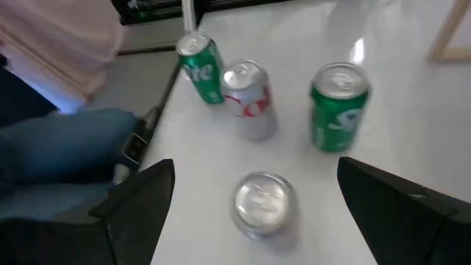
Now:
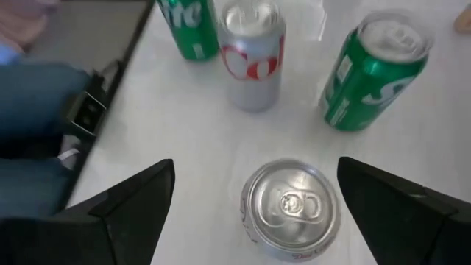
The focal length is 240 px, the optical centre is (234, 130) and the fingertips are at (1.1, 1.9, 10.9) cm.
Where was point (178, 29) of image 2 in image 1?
[198, 82]
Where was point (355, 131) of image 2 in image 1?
[338, 151]
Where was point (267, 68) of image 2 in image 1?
[258, 109]
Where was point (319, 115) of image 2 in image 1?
[309, 140]
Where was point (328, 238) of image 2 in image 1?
[285, 222]
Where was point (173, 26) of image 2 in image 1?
[194, 81]
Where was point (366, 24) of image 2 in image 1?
[319, 74]
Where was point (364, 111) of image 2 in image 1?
[337, 135]
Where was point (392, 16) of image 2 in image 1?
[339, 66]
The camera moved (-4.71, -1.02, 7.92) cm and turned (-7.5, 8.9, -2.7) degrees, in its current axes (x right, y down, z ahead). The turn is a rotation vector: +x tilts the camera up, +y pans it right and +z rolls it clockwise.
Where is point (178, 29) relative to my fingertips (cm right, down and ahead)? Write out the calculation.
Match in image 1: (198, 82)
Lens distortion: small
Without the rotation = (198, 82) rotated by (7.5, -8.9, 2.7) degrees = (160, 43)
Parallax in x = 160 - 178 = -18 px
Pixels from centre = 160 - 234 = -74 px
Depth = (focal length · move right - pixels from centre · move ahead) / parallax = (240 · (-4.71) - (-74) · 7.92) / (-18) = (-1130.4 - (-586.08)) / (-18) = -544.32 / (-18) = 30.2 cm
Right of the camera ≈ -7.1 cm
Down from the camera ≈ -12.9 cm
From the fingertips = (right, down, depth) - fingertips = (-7.1, -12.9, 30.2) - (1.1, 1.9, 10.9) = (-8.2, -14.8, 19.3) cm
Between the fingers? no
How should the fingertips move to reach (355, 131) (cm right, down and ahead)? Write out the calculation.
Match in image 1: (338, 151)
Lens distortion: small
Without the rotation = (338, 151) rotated by (7.5, -8.9, 2.7) degrees = (296, 123)
Parallax in x = 296 - 355 = -59 px
Pixels from centre = 296 - 234 = 62 px
Depth = (focal length · move right - pixels from centre · move ahead) / parallax = (240 · (-4.71) - 62 · 7.92) / (-59) = (-1130.4 - 491.04) / (-59) = -1621.44 / (-59) = 27.5 cm
Right of the camera = (x - centre x) · depth / focal length = (355 - 234) · 27.5 / 240 = 13.9 cm
Down from the camera = (y - centre y) · depth / focal length = (131 - 130) · 27.5 / 240 = 0.1 cm
From the fingertips = (right, down, depth) - fingertips = (13.9, 0.1, 27.5) - (1.1, 1.9, 10.9) = (12.8, -1.8, 16.6) cm
Between the fingers? no
